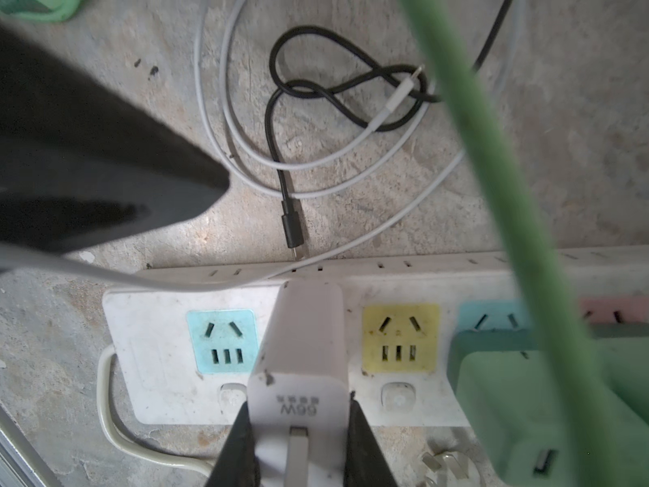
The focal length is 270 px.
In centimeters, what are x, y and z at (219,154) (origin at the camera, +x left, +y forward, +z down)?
(5.1, 13.0, -3.9)

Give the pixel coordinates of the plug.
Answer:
(304, 337)

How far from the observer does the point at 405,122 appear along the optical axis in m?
0.127

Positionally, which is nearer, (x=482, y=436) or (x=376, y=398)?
(x=482, y=436)

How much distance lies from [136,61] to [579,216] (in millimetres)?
215

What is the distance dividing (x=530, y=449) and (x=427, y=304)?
0.051 m

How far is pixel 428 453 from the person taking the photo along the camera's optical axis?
0.175 meters

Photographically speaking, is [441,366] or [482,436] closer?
[482,436]

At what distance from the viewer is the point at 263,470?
7.2 cm

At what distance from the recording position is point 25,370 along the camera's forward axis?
0.167 meters

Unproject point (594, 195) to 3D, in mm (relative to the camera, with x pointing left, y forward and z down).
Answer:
(-121, 136, -20)

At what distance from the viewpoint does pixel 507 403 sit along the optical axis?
9.2 centimetres

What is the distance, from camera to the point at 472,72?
0.123 metres

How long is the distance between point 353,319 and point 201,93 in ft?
0.392

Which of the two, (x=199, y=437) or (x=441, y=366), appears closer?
(x=441, y=366)

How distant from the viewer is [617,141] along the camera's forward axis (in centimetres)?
13.0

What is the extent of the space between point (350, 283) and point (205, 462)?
175 mm

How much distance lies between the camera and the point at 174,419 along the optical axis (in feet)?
0.443
